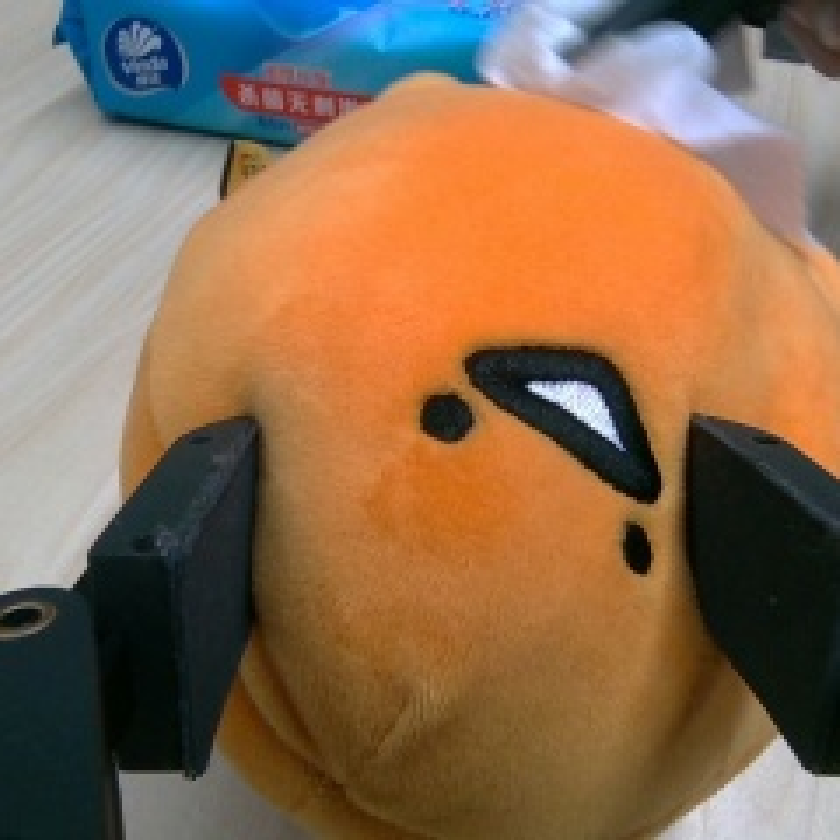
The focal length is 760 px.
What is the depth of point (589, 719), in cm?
8.0
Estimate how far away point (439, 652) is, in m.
0.078
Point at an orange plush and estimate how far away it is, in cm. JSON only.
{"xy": [491, 288], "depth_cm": 8.7}
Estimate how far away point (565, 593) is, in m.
0.081
